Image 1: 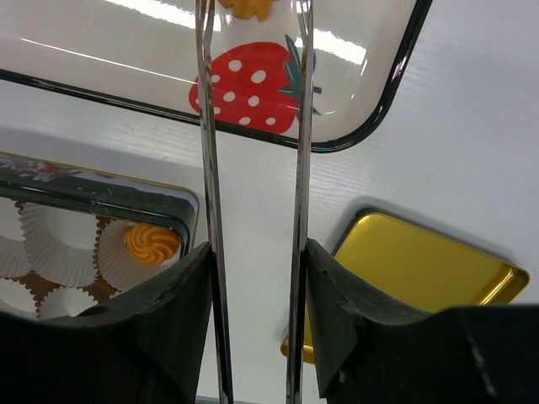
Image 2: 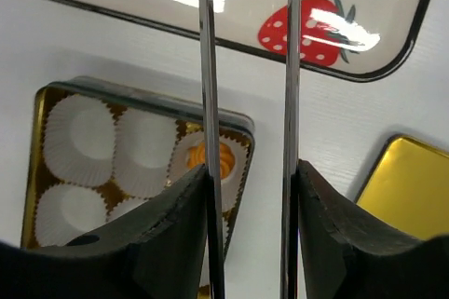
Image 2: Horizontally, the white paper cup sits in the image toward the left.
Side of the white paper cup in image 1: left.
